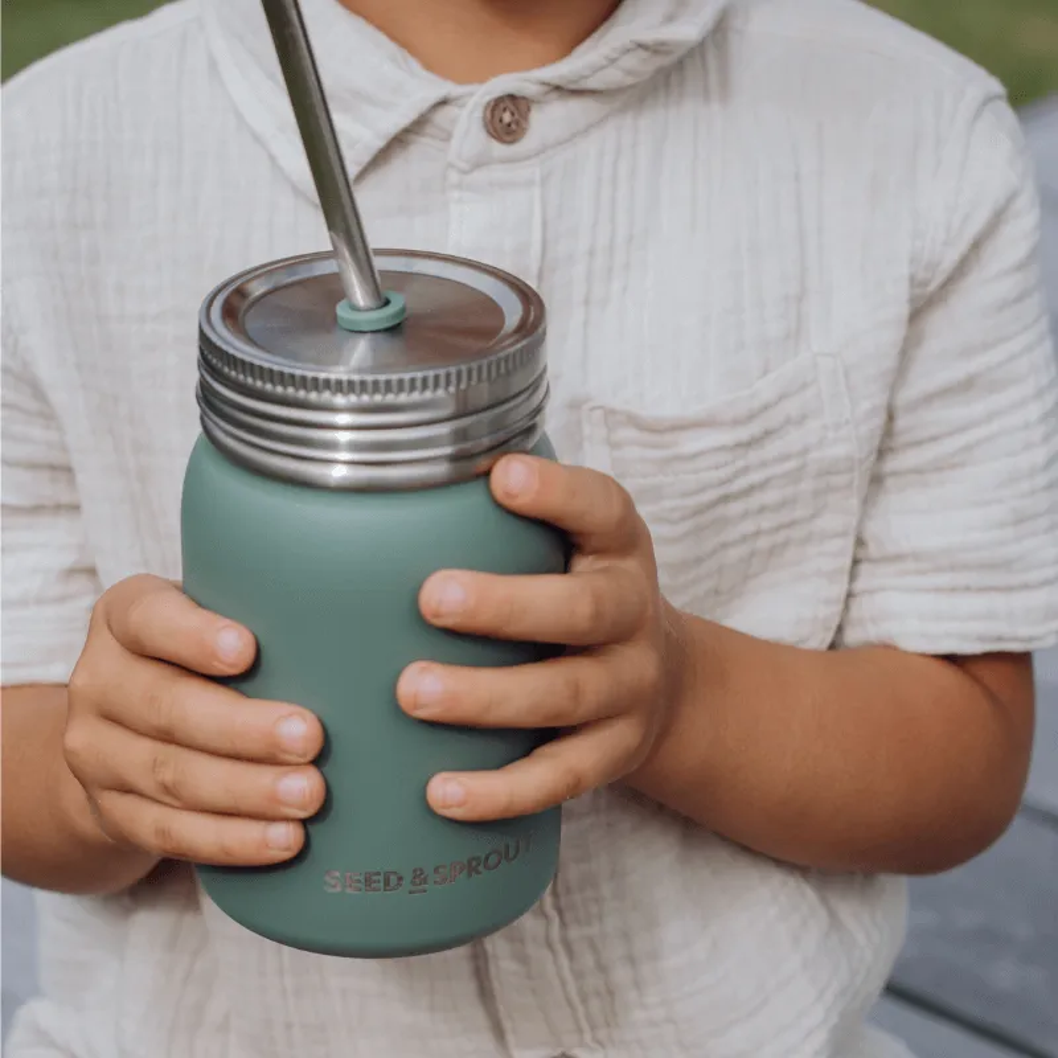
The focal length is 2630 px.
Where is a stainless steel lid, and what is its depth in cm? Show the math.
Position in the image: (373, 377)
Endpoints: (201, 377), (545, 369)
Size in the image = √((545 - 201)² + (377 - 369)²) = 344 px
Physical size ≈ 7.3 cm
Depth = focal length × physical size / size in the image = 2630 × 7.3 / 344 = 55.8 cm
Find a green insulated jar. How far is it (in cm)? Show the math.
Position in the image: (352, 574)
Endpoints: (331, 257), (389, 955)
Size in the image = √((389 - 331)² + (955 - 257)²) = 700 px
Physical size ≈ 15.1 cm
Depth = focal length × physical size / size in the image = 2630 × 15.1 / 700 = 56.7 cm
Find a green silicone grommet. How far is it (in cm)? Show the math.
Position in the image: (373, 315)
Endpoints: (339, 320), (406, 308)
Size in the image = √((406 - 339)² + (320 - 308)²) = 68 px
Physical size ≈ 1.5 cm
Depth = focal length × physical size / size in the image = 2630 × 1.5 / 68 = 58.0 cm
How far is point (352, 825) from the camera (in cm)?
57.8
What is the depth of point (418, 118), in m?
0.725
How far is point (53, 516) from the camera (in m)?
0.787
